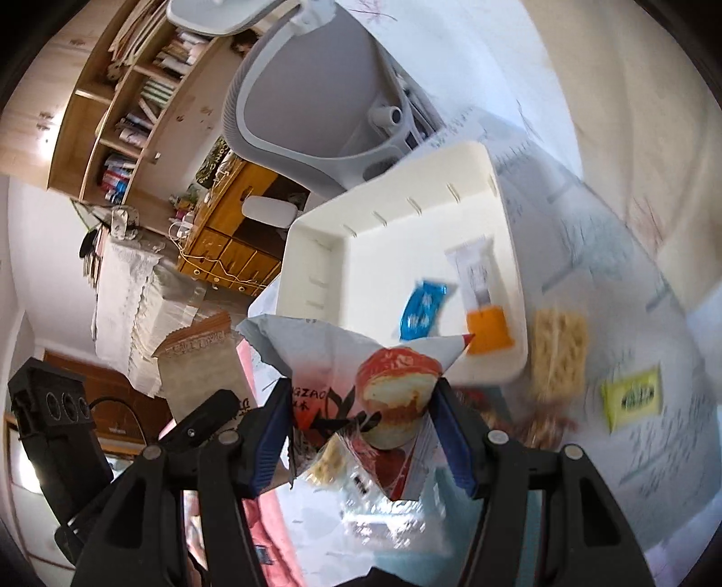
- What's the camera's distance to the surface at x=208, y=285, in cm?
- About 144.8 cm.
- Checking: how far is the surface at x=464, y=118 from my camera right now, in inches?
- Close to 14.3 in.
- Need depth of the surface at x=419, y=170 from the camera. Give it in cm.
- Maybe 29.7 cm.
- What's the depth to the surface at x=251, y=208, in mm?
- It's 672 mm away.
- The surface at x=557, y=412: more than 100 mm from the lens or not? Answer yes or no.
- Yes.
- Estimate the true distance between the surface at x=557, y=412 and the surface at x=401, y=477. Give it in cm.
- Somewhere around 18.0 cm.
